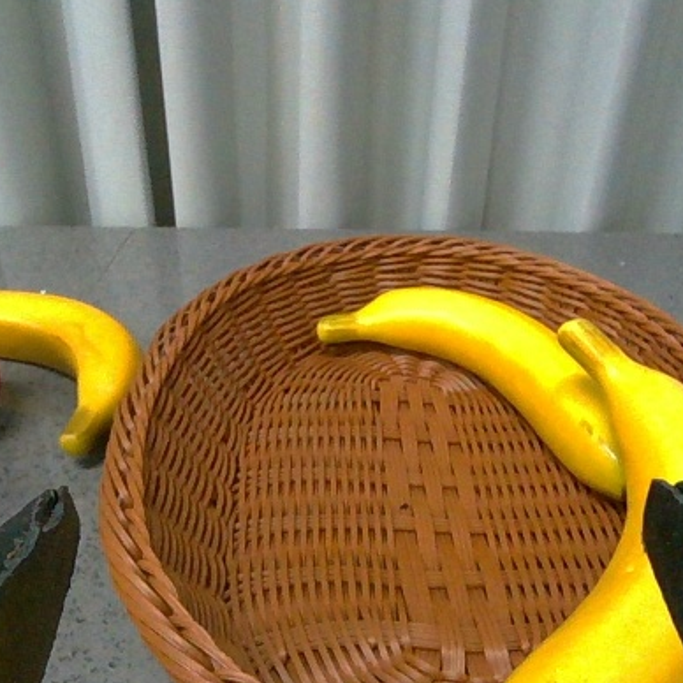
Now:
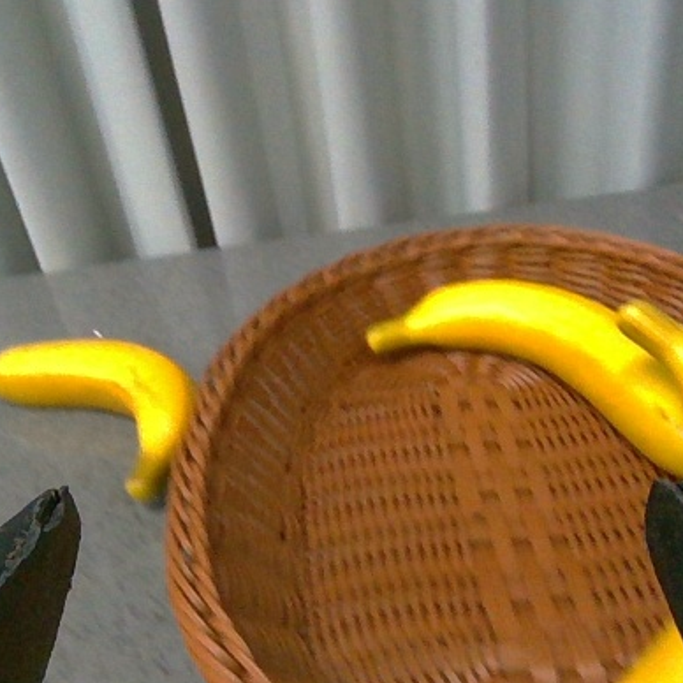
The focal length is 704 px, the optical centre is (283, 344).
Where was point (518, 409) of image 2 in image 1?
[453, 412]
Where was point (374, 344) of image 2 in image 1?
[322, 333]
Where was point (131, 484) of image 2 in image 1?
[64, 438]
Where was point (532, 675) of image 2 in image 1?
[441, 652]
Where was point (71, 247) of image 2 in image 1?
[25, 206]
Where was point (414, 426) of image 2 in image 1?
[353, 417]
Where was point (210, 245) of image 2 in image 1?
[168, 224]
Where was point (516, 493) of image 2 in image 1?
[442, 489]
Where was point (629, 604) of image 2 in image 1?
[537, 598]
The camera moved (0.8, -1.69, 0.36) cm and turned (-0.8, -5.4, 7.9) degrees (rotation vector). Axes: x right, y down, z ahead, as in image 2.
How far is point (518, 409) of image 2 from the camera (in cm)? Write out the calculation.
Same point in image 1: (453, 412)
Lens distortion: small
Without the rotation = (453, 412) rotated by (0.8, 5.4, -7.9) degrees = (532, 375)
Disparity in y = 375 − 409 = -34 px
Pixels from centre = 375 − 344 = 31 px
Depth = (focal length × move down − pixels from centre × move ahead) ÷ disparity = (704 × (-1.69) − 31 × 0.36) ÷ (-34) = (-1189.76 − 11.16) ÷ (-34) = -1200.92 ÷ (-34) = 35.3 cm
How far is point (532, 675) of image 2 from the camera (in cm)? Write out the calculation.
Same point in image 1: (441, 652)
Lens distortion: small
Without the rotation = (441, 652) rotated by (0.8, 5.4, -7.9) degrees = (553, 619)
Disparity in y = 619 − 675 = -56 px
Pixels from centre = 619 − 344 = 275 px
Depth = (focal length × move down − pixels from centre × move ahead) ÷ disparity = (704 × (-1.69) − 275 × 0.36) ÷ (-56) = (-1189.76 − 99) ÷ (-56) = -1288.76 ÷ (-56) = 23.0 cm
